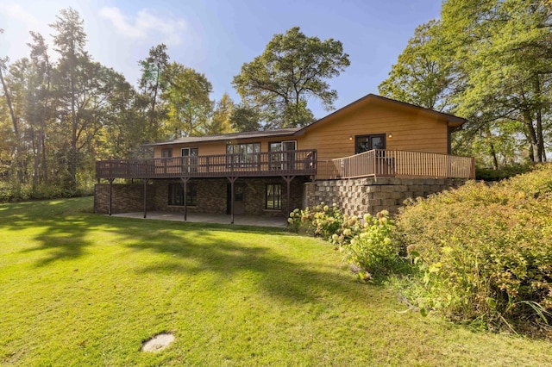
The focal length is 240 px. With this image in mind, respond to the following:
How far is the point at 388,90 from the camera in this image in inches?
792

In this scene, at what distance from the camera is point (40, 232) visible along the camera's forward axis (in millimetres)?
8945

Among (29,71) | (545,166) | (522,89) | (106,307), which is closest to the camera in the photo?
(106,307)

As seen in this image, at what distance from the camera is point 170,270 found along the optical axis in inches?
196

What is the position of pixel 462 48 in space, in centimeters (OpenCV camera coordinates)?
(1051, -760, 1330)

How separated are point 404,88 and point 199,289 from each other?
2155 cm

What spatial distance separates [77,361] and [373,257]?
14.4 feet

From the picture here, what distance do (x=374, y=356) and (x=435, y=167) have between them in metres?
7.95

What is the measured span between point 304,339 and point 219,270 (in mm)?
2644

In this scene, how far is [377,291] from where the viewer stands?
12.3 ft

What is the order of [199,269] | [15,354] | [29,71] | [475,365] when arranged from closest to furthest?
1. [475,365]
2. [15,354]
3. [199,269]
4. [29,71]

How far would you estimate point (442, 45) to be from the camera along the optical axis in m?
14.8

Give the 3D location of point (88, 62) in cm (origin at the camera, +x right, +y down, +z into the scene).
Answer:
(-1869, -1208, 2355)

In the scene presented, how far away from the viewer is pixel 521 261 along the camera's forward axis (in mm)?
2535

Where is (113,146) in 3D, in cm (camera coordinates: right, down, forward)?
(-1795, -405, 2609)

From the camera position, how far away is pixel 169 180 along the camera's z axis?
52.5 ft

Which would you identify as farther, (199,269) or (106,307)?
(199,269)

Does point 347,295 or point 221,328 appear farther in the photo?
point 347,295

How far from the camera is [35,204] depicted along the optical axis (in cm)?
1619

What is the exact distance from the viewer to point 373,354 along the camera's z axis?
8.10 feet

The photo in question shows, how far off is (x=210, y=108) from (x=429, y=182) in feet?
88.3

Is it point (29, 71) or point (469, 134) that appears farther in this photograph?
point (29, 71)

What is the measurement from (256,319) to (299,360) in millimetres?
900
